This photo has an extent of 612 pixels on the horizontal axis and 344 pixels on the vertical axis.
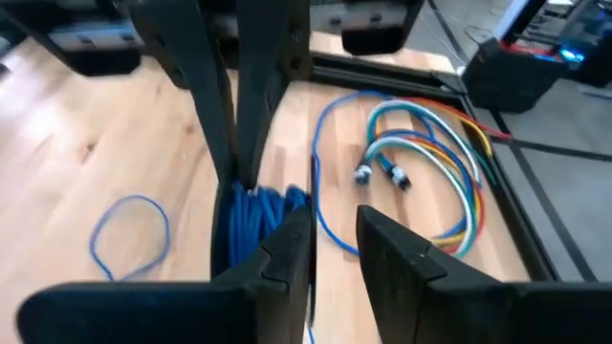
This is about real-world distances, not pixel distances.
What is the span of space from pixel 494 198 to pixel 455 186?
6.1 centimetres

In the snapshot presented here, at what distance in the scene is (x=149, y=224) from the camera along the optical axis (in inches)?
12.83

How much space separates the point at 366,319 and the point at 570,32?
141.98 inches

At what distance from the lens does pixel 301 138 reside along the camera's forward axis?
0.448 metres

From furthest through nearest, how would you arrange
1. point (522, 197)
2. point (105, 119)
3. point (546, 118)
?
point (546, 118), point (522, 197), point (105, 119)

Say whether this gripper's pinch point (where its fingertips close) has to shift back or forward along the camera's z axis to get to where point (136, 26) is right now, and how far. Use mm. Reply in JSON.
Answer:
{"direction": "forward", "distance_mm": 19}

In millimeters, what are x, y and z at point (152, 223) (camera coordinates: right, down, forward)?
(-163, 58, 327)

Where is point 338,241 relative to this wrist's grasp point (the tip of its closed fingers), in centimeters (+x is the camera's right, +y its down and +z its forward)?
(2.8, 6.2, 23.7)

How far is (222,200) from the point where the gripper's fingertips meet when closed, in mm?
43

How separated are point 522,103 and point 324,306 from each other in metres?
2.261

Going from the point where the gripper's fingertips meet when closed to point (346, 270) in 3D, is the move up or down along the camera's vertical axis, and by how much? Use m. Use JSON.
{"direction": "down", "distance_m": 0.091}

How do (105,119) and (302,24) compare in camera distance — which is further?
(105,119)

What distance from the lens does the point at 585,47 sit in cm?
248.1

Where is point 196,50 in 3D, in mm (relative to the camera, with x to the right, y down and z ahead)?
(-45, -49, 127)

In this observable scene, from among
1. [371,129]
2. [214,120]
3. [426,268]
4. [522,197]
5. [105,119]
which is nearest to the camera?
[426,268]

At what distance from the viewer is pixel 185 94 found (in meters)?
0.465

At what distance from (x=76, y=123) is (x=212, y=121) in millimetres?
374

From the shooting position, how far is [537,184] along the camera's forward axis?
1.645 meters

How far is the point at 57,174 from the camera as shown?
344mm

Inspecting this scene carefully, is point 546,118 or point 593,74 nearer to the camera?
point 546,118

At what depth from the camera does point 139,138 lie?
39.7 cm

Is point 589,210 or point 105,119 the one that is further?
point 589,210

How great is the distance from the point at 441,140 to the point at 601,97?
9.589ft

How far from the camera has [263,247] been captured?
0.073 meters

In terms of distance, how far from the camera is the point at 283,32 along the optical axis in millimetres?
129

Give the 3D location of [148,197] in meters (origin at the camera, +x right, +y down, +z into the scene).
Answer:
(-0.176, 0.032, 0.346)

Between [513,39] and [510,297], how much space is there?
237.7cm
